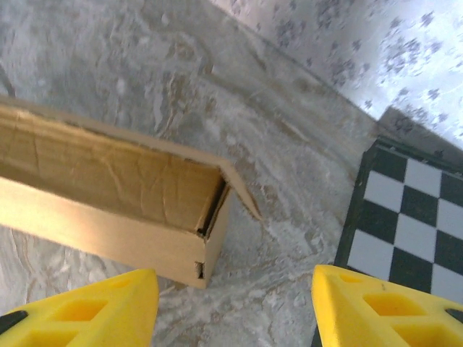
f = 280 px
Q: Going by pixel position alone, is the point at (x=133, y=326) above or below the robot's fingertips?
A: Below.
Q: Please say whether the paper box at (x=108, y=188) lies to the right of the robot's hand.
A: No.
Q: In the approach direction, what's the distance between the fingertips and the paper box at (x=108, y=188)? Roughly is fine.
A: Roughly 8 centimetres.
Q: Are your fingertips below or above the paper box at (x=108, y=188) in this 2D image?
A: Below.
